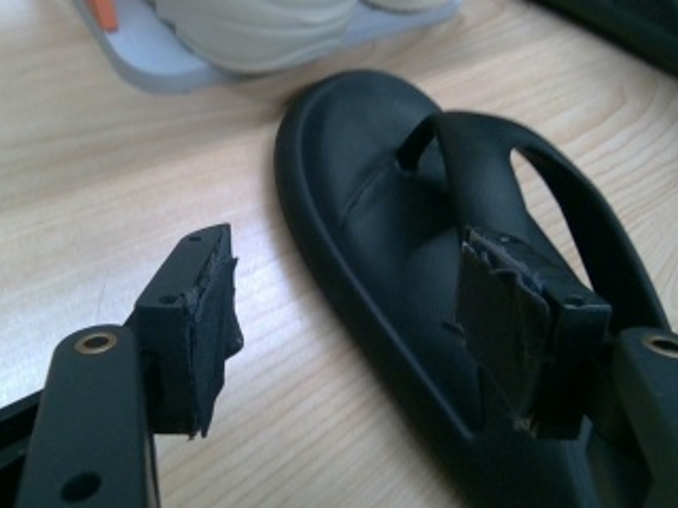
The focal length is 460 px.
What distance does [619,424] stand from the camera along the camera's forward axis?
70 millimetres

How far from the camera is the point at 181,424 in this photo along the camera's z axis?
0.07 metres

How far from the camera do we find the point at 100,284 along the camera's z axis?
163mm

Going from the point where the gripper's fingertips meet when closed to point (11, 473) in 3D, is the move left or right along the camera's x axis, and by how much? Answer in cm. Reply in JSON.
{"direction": "left", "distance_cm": 4.4}

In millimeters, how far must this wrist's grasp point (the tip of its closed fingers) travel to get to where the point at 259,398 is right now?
82

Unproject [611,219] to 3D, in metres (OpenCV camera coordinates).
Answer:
(0.113, -0.015, 0.202)

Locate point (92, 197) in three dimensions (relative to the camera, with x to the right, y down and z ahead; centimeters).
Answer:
(-9.8, -2.2, 17.5)

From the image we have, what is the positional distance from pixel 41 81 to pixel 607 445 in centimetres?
23.0

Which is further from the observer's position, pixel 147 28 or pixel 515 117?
pixel 515 117

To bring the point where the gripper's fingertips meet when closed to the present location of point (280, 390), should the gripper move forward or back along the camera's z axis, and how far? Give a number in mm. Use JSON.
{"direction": "forward", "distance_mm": 60}

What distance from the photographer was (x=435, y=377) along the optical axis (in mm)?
169

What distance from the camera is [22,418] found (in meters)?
0.06

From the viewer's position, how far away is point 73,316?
15.5cm

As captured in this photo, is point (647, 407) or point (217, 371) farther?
point (217, 371)

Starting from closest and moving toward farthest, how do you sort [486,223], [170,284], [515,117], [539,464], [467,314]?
1. [170,284]
2. [467,314]
3. [539,464]
4. [486,223]
5. [515,117]

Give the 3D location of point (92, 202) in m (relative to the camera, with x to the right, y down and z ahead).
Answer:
(-0.098, -0.021, 0.174)

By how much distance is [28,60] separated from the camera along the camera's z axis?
19.0 centimetres

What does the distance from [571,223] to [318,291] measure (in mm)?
115

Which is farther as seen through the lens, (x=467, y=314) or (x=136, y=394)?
(x=467, y=314)

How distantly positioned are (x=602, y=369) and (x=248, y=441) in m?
0.12

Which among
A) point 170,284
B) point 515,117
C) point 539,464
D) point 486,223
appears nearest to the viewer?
point 170,284

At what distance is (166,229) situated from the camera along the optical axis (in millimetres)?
181

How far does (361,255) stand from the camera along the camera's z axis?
190 millimetres

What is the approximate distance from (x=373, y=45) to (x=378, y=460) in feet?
0.75

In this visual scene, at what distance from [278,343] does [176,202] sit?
73mm

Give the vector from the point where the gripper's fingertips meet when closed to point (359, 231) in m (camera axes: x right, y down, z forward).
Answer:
(0.008, -0.011, 0.085)

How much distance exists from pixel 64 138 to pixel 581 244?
0.743ft
